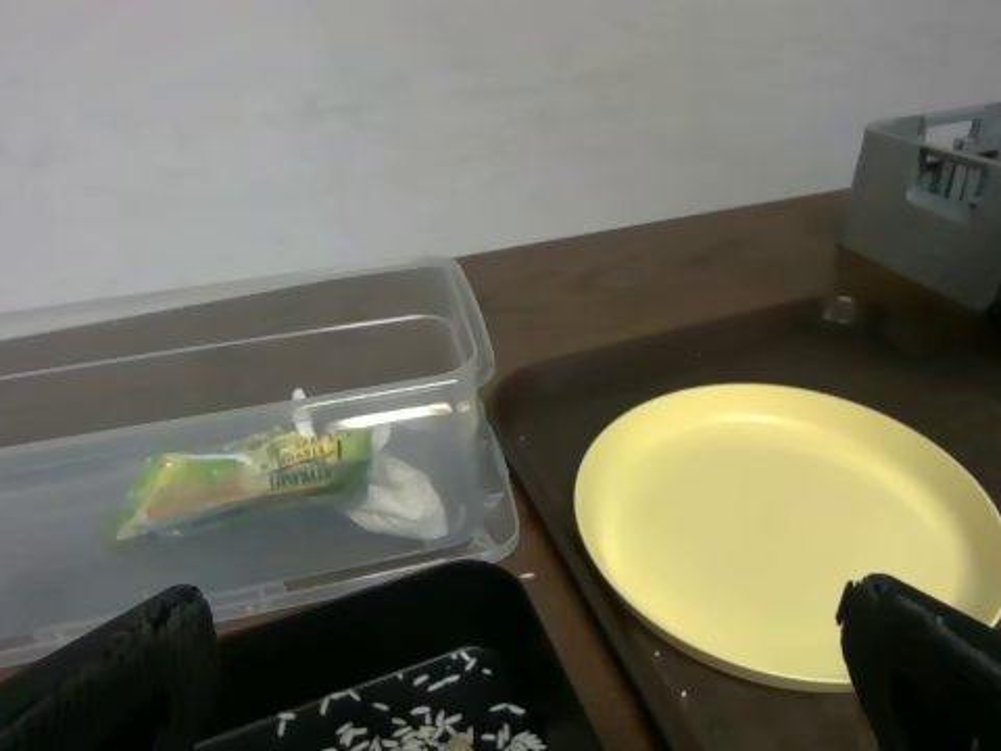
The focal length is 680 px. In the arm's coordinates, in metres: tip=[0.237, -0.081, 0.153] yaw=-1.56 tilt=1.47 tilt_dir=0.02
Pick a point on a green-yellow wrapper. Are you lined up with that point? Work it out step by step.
Green-yellow wrapper: pixel (194, 487)
Going straight down, the gripper lands: below the image
Offset right in the image ≈ -0.166 m
Offset up in the image ≈ 0.191 m
Image right, in the arm's axes = (cos(yaw), sin(yaw)) = (cos(-1.56), sin(-1.56)) = (0.011, -1.000)
Image up, in the arm's axes = (-sin(yaw), cos(yaw)) = (1.000, 0.011)
Move = offset right × image right + offset up × image up = -0.166 × (0.011, -1.000) + 0.191 × (1.000, 0.011) = (0.189, 0.168) m
New position = tip + move = (0.237, -0.081) + (0.189, 0.168) = (0.426, 0.087) m
Distance to move = √(0.189² + 0.168²) = 0.253 m
Lined up (within 0.02 m)? 0.253 ≥ 0.02, so no
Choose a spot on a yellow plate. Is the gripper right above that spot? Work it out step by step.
Yellow plate: pixel (764, 493)
Going straight down, the gripper lands: below the image
Offset right in the image ≈ 0.116 m
Offset up in the image ≈ 0.194 m
Image right, in the arm's axes = (cos(yaw), sin(yaw)) = (cos(-1.56), sin(-1.56)) = (0.011, -1.000)
Image up, in the arm's axes = (-sin(yaw), cos(yaw)) = (1.000, 0.011)
Move = offset right × image right + offset up × image up = 0.116 × (0.011, -1.000) + 0.194 × (1.000, 0.011) = (0.195, -0.114) m
New position = tip + move = (0.237, -0.081) + (0.195, -0.114) = (0.432, -0.195) m
Distance to move = √(0.195² + (-0.114)²) = 0.226 m
Lined up (within 0.02 m)? 0.226 ≥ 0.02, so no
